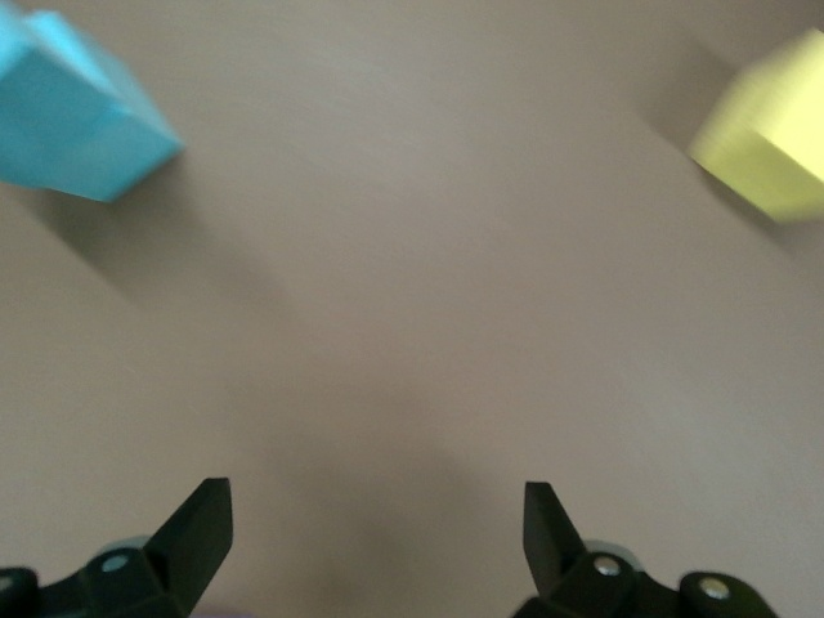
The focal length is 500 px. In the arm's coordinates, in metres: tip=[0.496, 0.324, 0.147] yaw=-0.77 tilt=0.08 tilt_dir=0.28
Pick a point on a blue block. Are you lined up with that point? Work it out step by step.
Blue block: pixel (84, 134)
Spot straight below the gripper: (386, 393)
Offset right in the picture ≈ -0.146 m
Offset up in the picture ≈ 0.147 m
Picture right, in the arm's axes = (cos(yaw), sin(yaw)) = (cos(-0.77), sin(-0.77)) = (0.718, -0.696)
Picture up, in the arm's axes = (-sin(yaw), cos(yaw)) = (0.696, 0.718)
Move = offset right × picture right + offset up × picture up = -0.146 × (0.718, -0.696) + 0.147 × (0.696, 0.718) = (-0.003, 0.207) m
New position = tip + move = (0.496, 0.324) + (-0.003, 0.207) = (0.493, 0.531) m
Length of the move = √((-0.003)² + 0.207²) = 0.207 m
Lined up (within 0.02 m)? 0.207 ≥ 0.02, so no
